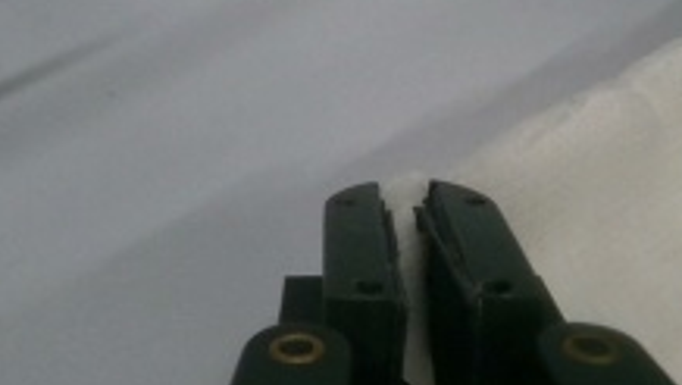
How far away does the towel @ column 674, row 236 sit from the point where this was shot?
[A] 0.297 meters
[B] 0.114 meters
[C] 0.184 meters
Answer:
[B] 0.114 meters
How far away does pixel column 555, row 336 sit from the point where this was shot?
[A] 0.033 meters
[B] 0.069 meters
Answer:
[B] 0.069 meters
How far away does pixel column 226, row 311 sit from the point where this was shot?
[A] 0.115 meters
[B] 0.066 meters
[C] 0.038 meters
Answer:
[A] 0.115 meters
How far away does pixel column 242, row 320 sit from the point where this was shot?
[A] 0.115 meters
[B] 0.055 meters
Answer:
[A] 0.115 meters
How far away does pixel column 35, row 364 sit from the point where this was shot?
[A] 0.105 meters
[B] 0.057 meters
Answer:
[A] 0.105 meters
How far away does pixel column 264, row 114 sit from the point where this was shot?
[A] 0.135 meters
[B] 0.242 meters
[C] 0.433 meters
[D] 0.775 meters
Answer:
[A] 0.135 meters
